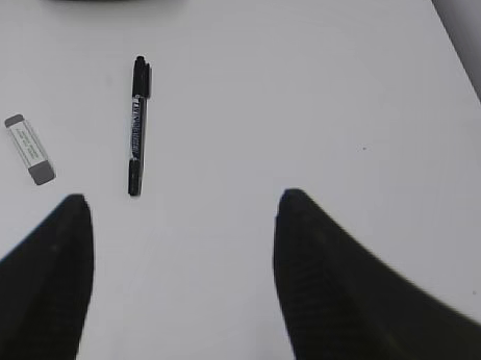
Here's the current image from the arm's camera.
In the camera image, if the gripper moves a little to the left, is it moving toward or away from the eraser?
toward
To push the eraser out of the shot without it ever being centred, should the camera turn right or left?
right
